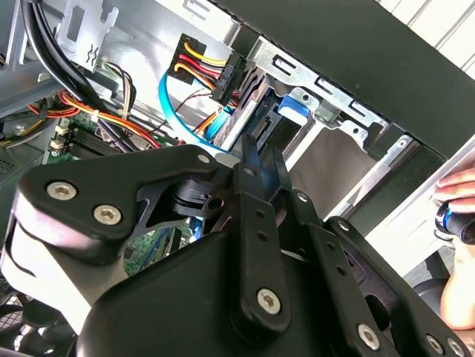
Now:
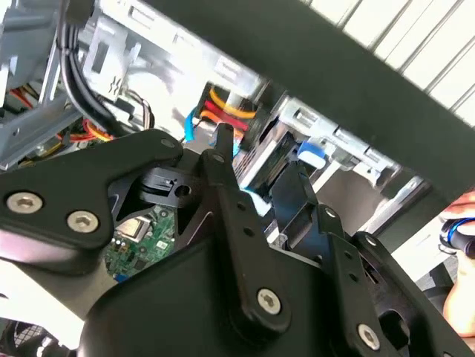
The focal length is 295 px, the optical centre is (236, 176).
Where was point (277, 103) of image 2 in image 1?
[253, 49]
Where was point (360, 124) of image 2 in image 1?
[343, 70]
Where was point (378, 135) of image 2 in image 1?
[363, 84]
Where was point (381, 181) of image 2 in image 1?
[368, 140]
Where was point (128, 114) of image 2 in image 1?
[110, 92]
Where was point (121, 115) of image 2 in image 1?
[104, 93]
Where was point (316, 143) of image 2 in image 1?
[298, 98]
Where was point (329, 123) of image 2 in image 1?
[311, 71]
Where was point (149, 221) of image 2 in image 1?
hidden
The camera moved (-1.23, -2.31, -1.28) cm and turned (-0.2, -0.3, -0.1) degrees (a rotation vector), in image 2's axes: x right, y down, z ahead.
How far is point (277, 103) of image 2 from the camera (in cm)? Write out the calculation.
Match in image 1: (253, 49)
Lens distortion: small
With the camera's turn undone = (253, 49) rotated by (0.2, 0.3, 0.1) degrees = (255, 48)
Parallax in y = 48 - 103 = -55 px
Pixels from centre = 48 - 176 = -128 px
Depth = (focal length * move down - pixels from centre * move ahead) / parallax = (295 * (-2.31) - (-128) * (-1.28)) / (-55) = (-681.45 - 163.84) / (-55) = -845.29 / (-55) = 15.4 cm
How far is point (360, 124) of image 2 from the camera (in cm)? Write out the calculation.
Match in image 1: (343, 70)
Lens distortion: small
With the camera's turn undone = (343, 70) rotated by (0.2, 0.3, 0.1) degrees = (345, 69)
Parallax in y = 69 - 124 = -55 px
Pixels from centre = 69 - 176 = -107 px
Depth = (focal length * move down - pixels from centre * move ahead) / parallax = (295 * (-2.31) - (-107) * (-1.28)) / (-55) = (-681.45 - 136.96) / (-55) = -818.41 / (-55) = 14.9 cm
